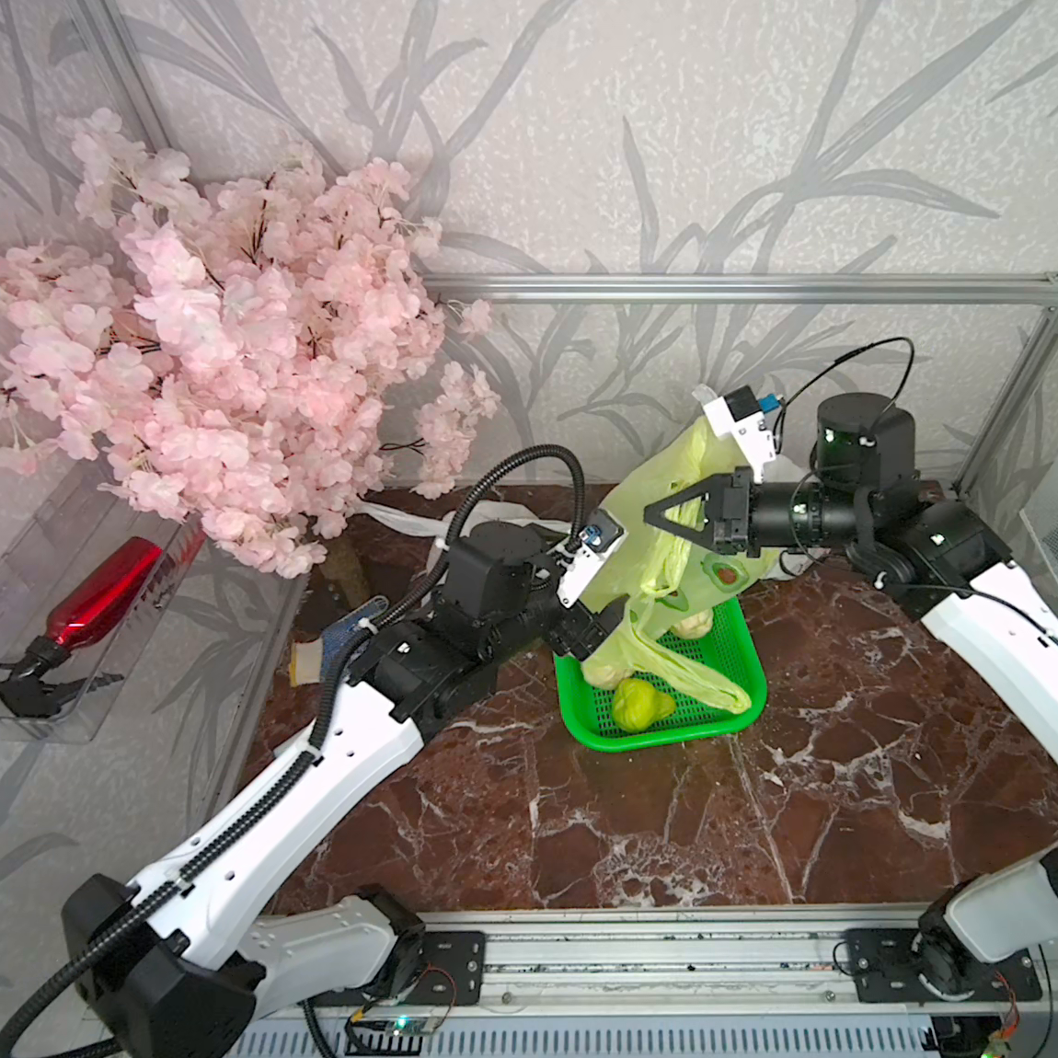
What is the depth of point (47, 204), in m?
0.684
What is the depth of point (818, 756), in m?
0.912
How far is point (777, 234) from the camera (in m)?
0.931
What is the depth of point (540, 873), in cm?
81.9
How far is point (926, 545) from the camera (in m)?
0.483
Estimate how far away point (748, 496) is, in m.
0.553
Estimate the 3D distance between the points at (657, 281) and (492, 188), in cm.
25.4
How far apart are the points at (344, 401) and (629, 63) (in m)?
0.506
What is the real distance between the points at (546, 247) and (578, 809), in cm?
75.7
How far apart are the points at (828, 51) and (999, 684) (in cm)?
72.1
